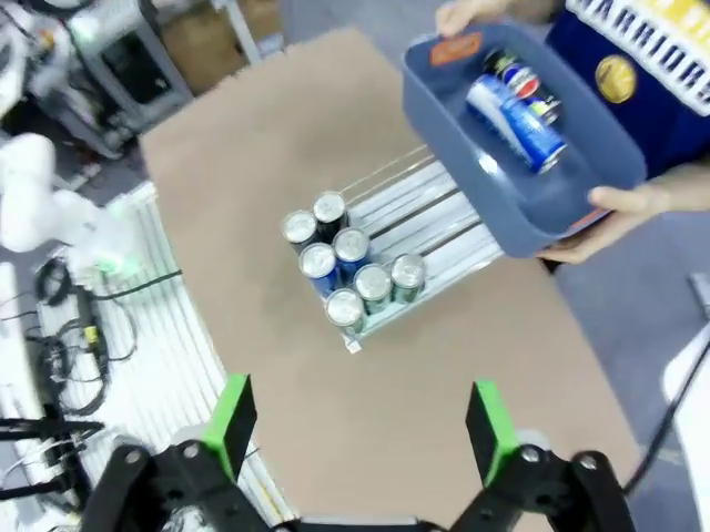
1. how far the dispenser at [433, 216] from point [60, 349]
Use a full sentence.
The vector from the dispenser at [433, 216] to point [60, 349] has a length of 975 millimeters.
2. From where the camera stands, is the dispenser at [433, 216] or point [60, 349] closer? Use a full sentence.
The dispenser at [433, 216] and point [60, 349] differ in depth, and the closer of them is the dispenser at [433, 216].
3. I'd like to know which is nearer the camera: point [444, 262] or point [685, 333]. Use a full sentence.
When point [444, 262] and point [685, 333] are compared by distance to the camera, the closer is point [444, 262].
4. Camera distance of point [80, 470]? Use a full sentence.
The z-distance from the camera to point [80, 470] is 766 millimeters.
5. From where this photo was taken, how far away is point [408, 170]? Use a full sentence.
The camera sees point [408, 170] at a depth of 745 millimeters.
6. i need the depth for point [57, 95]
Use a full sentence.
From the lens, point [57, 95] is about 1346 millimeters away.
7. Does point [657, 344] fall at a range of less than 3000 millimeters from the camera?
Yes
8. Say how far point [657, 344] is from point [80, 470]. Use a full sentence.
Going straight from point [657, 344] to point [80, 470] covers 2195 millimeters.
